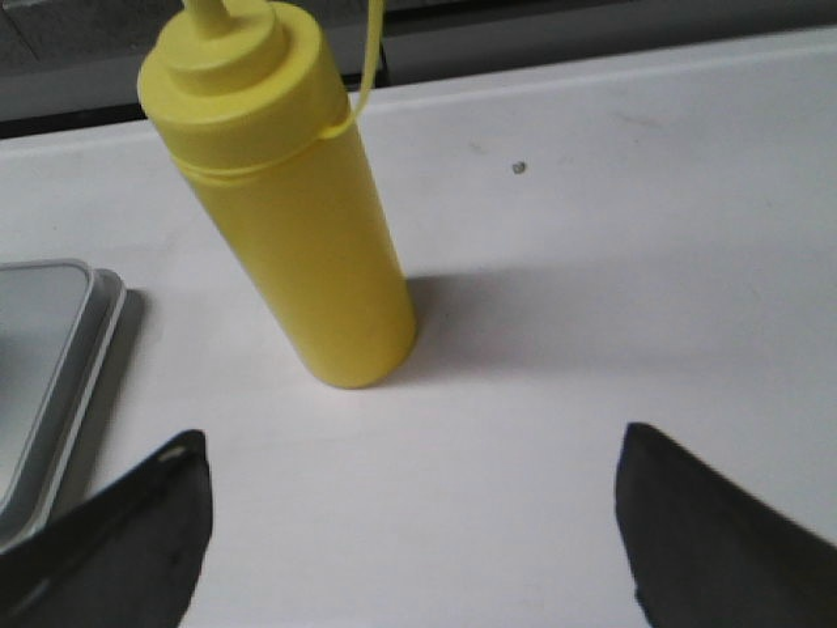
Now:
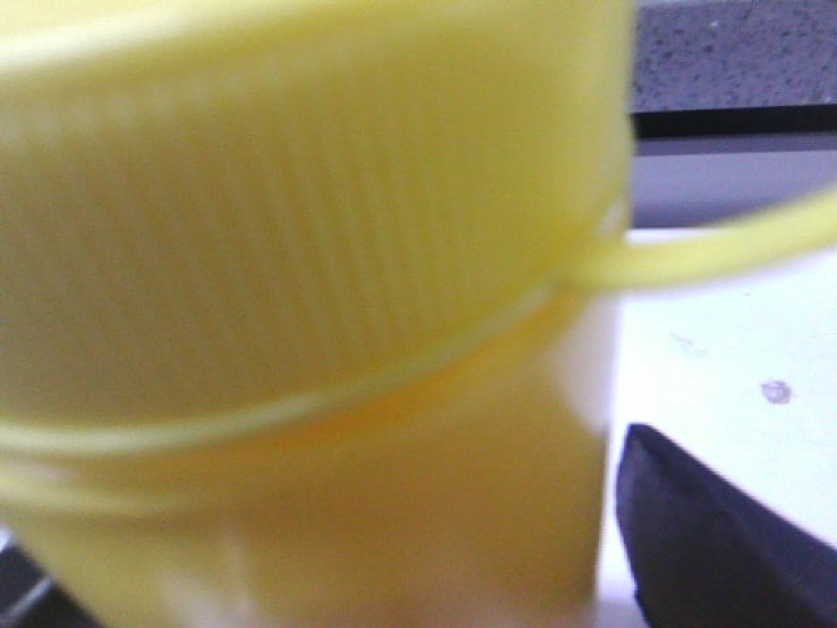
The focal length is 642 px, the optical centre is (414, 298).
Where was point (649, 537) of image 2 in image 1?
on the gripper
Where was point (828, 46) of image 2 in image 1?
out of view
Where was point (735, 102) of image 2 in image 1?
out of view
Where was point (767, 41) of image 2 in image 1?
out of view
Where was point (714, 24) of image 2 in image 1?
out of view
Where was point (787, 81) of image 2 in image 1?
out of view
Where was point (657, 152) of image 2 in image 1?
[465, 25]
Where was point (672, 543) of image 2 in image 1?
on the gripper
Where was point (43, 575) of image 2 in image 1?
on the gripper
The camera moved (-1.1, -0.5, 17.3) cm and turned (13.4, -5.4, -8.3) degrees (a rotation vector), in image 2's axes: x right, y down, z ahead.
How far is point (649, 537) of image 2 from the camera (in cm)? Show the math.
Same point in image 1: it moves with the camera, so can't triangulate
Depth by eye ~ 10.7 cm
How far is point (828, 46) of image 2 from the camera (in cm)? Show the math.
Same point in image 1: out of view, so can't triangulate
Depth by eye ~ 22.7 cm
